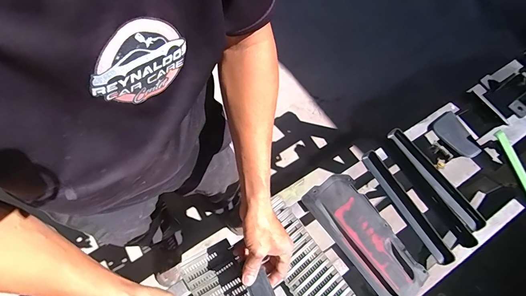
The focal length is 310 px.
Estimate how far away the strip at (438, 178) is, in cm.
64.2
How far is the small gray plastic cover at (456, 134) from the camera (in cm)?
67.3
